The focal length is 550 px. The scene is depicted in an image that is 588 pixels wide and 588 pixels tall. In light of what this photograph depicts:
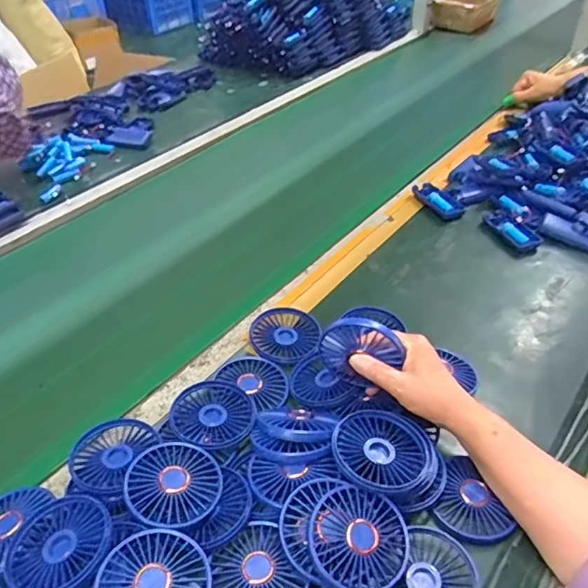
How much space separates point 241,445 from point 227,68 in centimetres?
108.2

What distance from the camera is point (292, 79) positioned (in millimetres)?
1322

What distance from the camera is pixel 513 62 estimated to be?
1.390 m

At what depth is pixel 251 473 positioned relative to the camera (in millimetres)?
502

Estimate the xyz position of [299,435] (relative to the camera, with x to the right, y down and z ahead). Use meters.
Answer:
(0.005, 0.135, 0.511)

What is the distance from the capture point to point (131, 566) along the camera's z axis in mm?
415

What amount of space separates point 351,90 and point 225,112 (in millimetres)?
284

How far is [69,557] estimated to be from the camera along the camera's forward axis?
0.425 meters

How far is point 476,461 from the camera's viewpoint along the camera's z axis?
0.509 meters

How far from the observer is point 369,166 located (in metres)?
1.337

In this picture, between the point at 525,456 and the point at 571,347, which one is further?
the point at 571,347

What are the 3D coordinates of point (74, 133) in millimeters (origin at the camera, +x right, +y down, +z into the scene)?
(-422, -307, 1067)

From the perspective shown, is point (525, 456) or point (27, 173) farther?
point (27, 173)

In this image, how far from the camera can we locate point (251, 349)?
65.7 centimetres

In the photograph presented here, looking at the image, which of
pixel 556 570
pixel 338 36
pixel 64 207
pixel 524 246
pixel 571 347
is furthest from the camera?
pixel 338 36

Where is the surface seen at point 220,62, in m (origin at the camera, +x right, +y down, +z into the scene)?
(-0.179, -0.557, 1.368)

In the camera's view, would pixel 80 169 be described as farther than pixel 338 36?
No

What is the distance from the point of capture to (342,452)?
0.490 meters

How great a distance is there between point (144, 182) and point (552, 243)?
0.719 metres

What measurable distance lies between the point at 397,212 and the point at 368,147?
19.60 inches

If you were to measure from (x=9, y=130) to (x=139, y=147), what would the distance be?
0.224 metres

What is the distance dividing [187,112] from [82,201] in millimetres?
363

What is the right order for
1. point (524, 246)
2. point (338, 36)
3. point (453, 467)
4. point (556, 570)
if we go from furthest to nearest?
point (338, 36) → point (524, 246) → point (453, 467) → point (556, 570)
